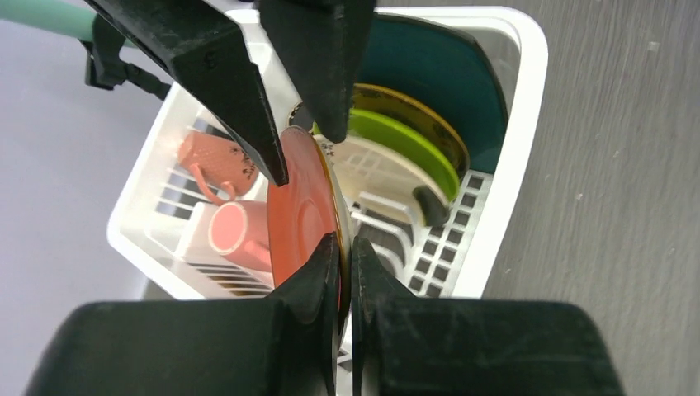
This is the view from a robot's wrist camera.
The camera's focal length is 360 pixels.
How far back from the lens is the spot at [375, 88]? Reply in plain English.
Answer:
Estimated at 10.9 inches.
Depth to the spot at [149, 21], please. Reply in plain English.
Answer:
Somewhere near 3.8 inches.
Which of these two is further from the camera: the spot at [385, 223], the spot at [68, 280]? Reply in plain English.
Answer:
The spot at [68, 280] is more distant.
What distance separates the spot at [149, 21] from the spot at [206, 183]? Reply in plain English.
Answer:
I get 15.0 inches.
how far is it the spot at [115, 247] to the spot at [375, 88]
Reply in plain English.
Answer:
Approximately 13.8 inches.
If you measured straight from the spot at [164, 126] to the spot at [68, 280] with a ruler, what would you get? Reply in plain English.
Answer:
Roughly 11.5 inches in a straight line.
